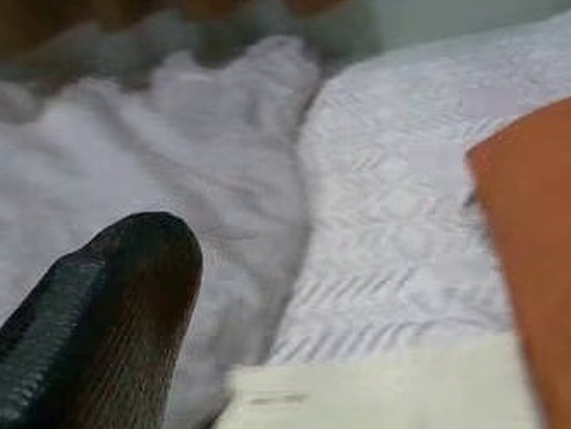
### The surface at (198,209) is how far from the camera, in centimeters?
67.6 cm

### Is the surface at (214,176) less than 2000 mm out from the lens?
yes

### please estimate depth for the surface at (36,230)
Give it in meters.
0.727 m

